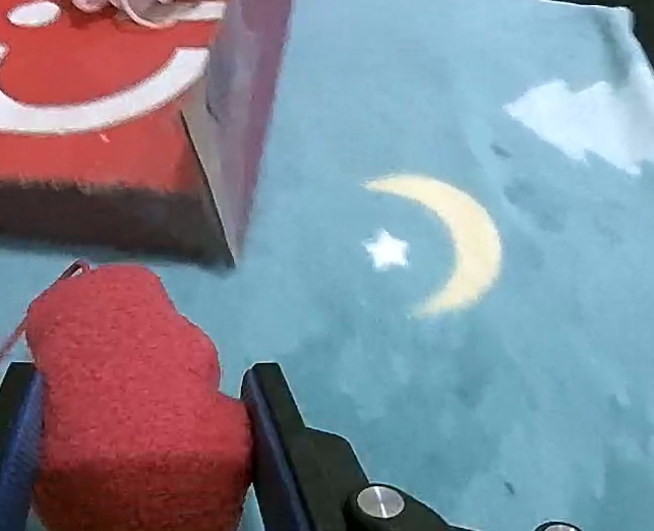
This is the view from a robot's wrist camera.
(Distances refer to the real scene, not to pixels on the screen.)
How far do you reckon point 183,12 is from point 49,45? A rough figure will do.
Around 0.08 metres.
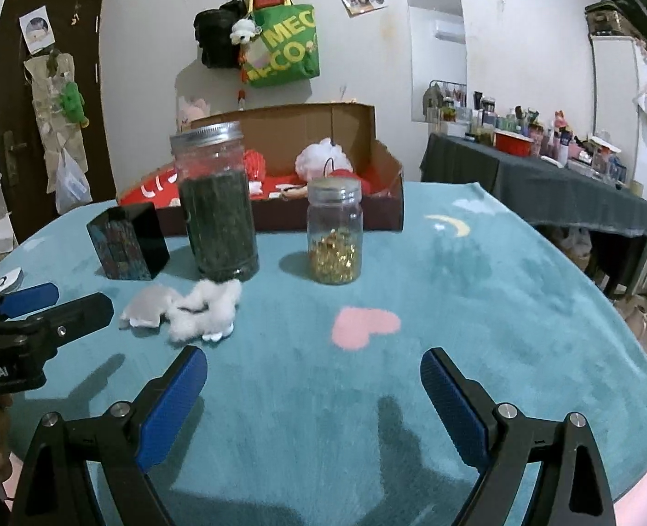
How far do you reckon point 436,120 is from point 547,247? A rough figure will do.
Around 1.17 metres.
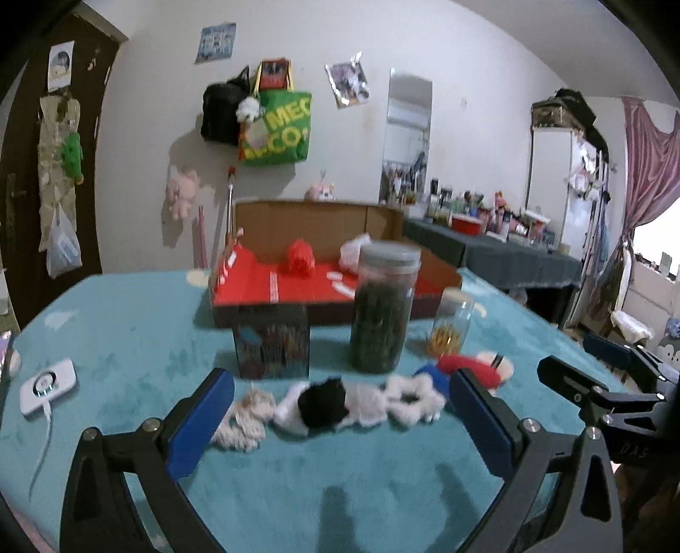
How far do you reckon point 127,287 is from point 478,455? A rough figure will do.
Around 0.59 metres.
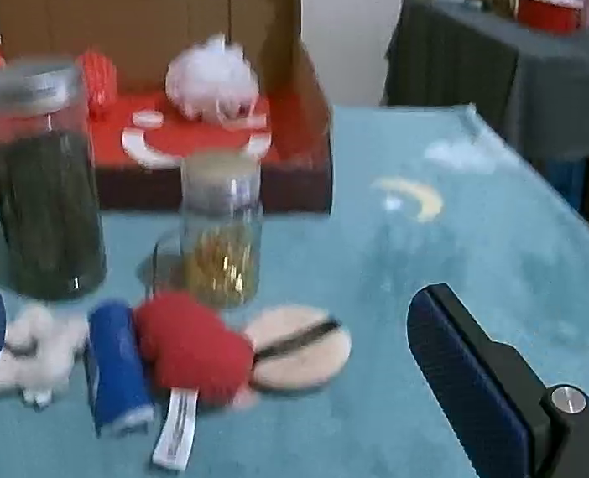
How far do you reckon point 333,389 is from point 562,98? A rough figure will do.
Around 0.79 metres.
